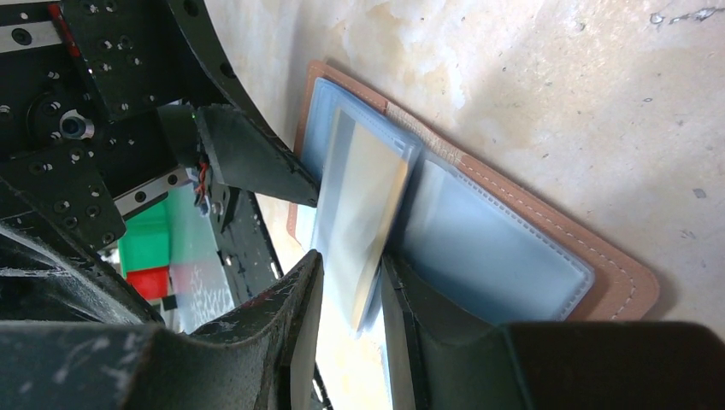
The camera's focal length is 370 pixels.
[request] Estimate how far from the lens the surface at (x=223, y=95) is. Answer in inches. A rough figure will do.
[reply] 7
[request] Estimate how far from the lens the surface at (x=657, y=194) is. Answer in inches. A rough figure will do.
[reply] 3
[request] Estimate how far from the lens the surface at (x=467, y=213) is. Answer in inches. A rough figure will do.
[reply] 5
